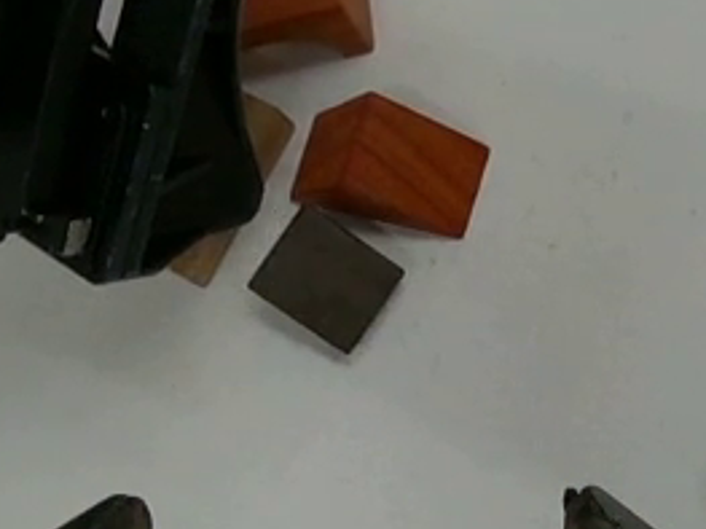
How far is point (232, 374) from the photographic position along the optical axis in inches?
12.88

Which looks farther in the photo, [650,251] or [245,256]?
[245,256]

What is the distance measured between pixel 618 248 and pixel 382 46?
100 millimetres

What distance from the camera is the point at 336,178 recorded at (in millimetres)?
300

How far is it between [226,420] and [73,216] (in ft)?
0.329

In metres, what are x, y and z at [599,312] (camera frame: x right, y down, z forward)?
(0.068, 0.014, 0.292)

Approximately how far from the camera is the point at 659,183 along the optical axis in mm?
295

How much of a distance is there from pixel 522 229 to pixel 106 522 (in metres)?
0.200

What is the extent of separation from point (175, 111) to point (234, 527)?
0.434ft

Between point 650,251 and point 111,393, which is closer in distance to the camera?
point 650,251

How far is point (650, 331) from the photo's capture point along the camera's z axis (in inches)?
11.25

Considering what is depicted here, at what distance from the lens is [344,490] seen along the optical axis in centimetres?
30.5

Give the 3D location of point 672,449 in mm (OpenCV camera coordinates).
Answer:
(85, 49, 275)

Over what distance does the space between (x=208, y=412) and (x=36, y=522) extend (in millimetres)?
69

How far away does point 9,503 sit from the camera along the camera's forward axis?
344 mm

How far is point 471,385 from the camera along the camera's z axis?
0.299m

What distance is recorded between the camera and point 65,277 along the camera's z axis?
0.357 m

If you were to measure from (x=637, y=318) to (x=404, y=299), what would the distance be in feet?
0.223

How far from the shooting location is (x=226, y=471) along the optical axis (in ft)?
1.047

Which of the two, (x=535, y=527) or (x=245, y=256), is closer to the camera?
(x=535, y=527)

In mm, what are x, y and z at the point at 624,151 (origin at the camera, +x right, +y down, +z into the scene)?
(77, -31, 301)
